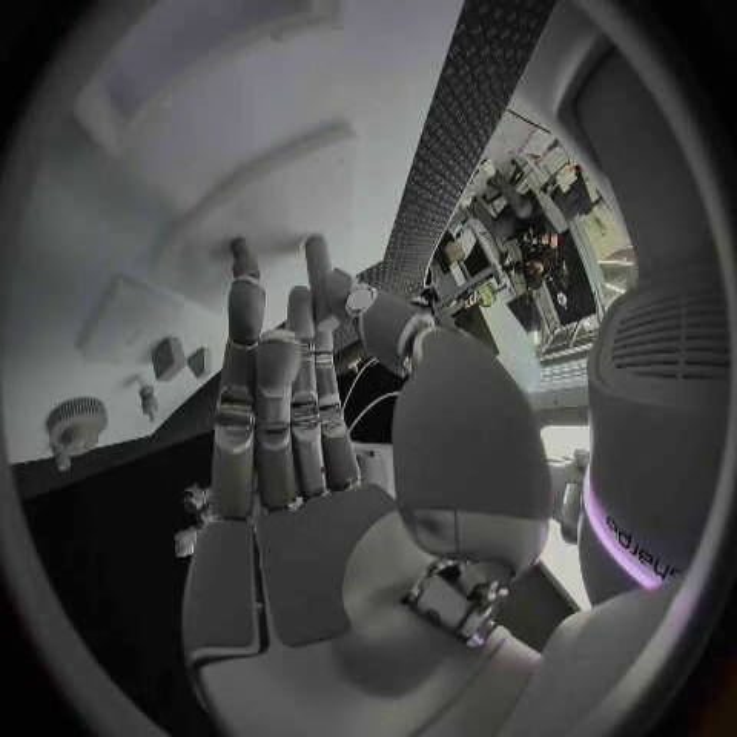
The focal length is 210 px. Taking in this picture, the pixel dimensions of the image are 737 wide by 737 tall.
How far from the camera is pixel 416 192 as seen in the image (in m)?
0.155

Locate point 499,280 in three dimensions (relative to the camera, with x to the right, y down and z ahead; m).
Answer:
(0.800, -0.410, 1.036)

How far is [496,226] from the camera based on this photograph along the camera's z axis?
69.51 inches

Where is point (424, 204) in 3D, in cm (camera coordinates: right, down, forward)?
(6.1, -13.1, 18.1)

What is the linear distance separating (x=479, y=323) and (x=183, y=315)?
1.345 meters

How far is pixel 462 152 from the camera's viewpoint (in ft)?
0.424

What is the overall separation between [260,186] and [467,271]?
5.132 ft

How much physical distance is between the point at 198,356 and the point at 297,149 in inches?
5.68

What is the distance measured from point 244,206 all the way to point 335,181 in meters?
0.051

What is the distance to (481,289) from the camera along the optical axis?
3.810 feet

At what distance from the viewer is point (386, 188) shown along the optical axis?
12.8 centimetres

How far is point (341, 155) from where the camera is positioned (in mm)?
85

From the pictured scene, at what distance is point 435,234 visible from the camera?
265 millimetres

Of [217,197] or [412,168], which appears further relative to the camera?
[412,168]

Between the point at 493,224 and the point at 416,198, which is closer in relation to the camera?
the point at 416,198

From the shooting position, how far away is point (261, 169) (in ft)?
0.222

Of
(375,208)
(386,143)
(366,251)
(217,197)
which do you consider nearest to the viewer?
(217,197)
